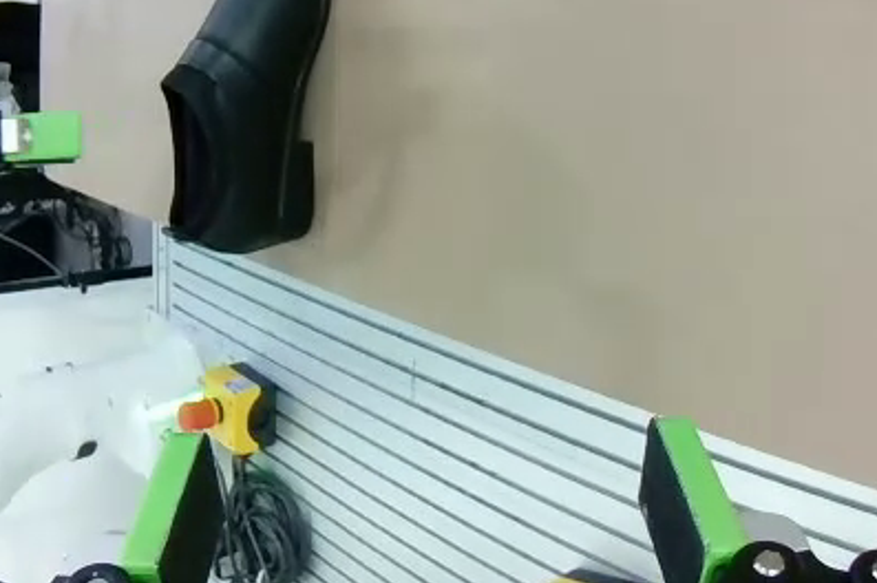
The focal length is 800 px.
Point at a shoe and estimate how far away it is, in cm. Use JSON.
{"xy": [244, 164], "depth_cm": 50.5}
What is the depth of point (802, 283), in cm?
32.5
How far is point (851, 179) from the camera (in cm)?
30.5
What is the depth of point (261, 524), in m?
0.890
